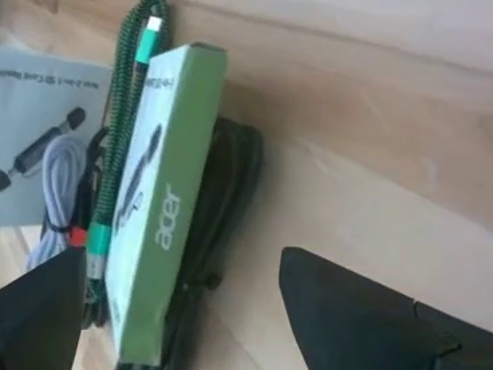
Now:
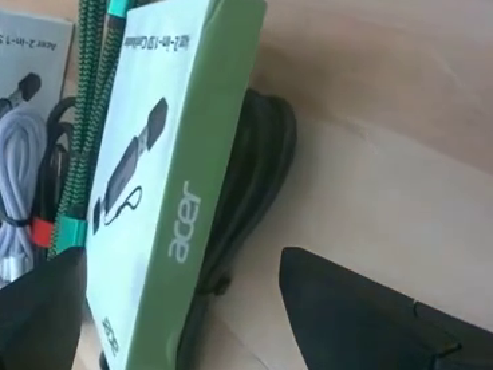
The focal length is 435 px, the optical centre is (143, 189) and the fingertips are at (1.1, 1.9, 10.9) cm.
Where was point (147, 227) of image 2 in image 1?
[142, 222]
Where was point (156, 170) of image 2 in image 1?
[150, 178]
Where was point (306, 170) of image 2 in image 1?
[273, 184]
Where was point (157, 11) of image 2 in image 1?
[164, 60]
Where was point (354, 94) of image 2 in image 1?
[306, 123]
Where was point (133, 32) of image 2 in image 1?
[150, 75]
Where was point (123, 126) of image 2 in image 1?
[138, 148]
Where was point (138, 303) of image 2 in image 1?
[133, 279]
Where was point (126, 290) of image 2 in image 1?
[127, 270]
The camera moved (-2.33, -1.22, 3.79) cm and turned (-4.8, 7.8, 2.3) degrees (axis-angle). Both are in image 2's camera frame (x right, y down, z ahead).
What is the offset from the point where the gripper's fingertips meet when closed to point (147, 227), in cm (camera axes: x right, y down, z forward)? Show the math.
Match in image 1: (142, 222)
Lens distortion: small
Corrected for the turn = (142, 222) rotated by (4.8, -7.8, -2.3) degrees = (83, 187)
Disparity in x = 83 - 147 = -64 px
Pixels from centre = 83 - 143 = -60 px
Depth = (focal length · move right - pixels from centre · move ahead) / disparity = (435 · (-2.33) - (-60) · 3.79) / (-64) = (-1013.55 - (-227.4)) / (-64) = -786.15 / (-64) = 12.3 cm
Right of the camera = (x - centre x) · depth / focal length = (147 - 143) · 12.3 / 435 = 0.1 cm
Down from the camera = (y - centre y) · depth / focal length = (227 - 189) · 12.3 / 435 = 1.1 cm
Offset = (right, down, depth) - fingertips = (0.1, 1.1, 12.3) - (1.1, 1.9, 10.9) = (-1.0, -0.8, 1.4) cm
Between the fingers? maybe
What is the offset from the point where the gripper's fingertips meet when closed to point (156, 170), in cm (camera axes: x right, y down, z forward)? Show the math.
Match in image 1: (150, 178)
Lens distortion: small
Corrected for the turn = (150, 178) rotated by (4.8, -7.8, -2.3) degrees = (89, 142)
Disparity in x = 89 - 156 = -67 px
Pixels from centre = 89 - 143 = -54 px
Depth = (focal length · move right - pixels from centre · move ahead) / disparity = (435 · (-2.33) - (-54) · 3.79) / (-67) = (-1013.55 - (-204.66)) / (-67) = -808.89 / (-67) = 12.1 cm
Right of the camera = (x - centre x) · depth / focal length = (156 - 143) · 12.1 / 435 = 0.4 cm
Down from the camera = (y - centre y) · depth / focal length = (170 - 189) · 12.1 / 435 = -0.5 cm
Offset = (right, down, depth) - fingertips = (0.4, -0.5, 12.1) - (1.1, 1.9, 10.9) = (-0.7, -2.4, 1.2) cm
Between the fingers? no
